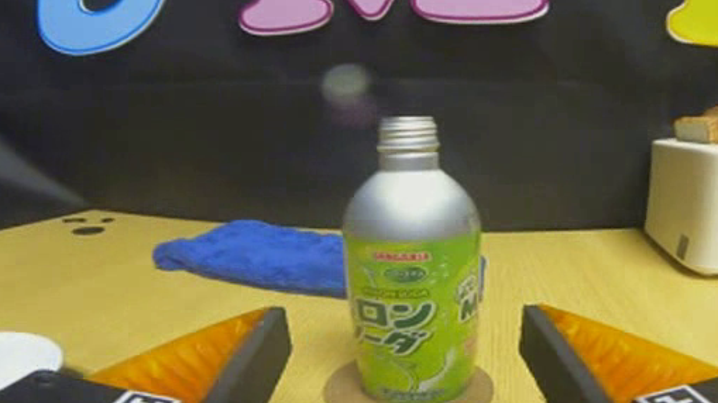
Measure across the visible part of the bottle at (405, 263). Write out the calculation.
Real size ≈ 6.3 cm
Edge pixels: (346, 266), (481, 260)
Size in pixels = sqrt((481 - 346)^2 + (266 - 260)^2) = 135 px
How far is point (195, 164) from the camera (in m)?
0.579
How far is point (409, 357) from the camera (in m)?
0.200
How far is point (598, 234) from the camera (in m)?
0.533
